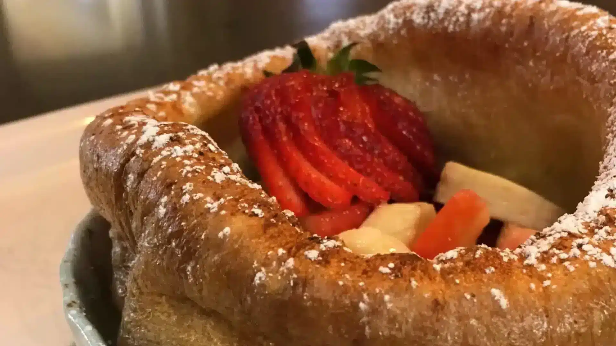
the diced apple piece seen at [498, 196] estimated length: 1.0 inches
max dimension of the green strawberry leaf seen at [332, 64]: 1.0 inches
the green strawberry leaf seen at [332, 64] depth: 8.4 inches
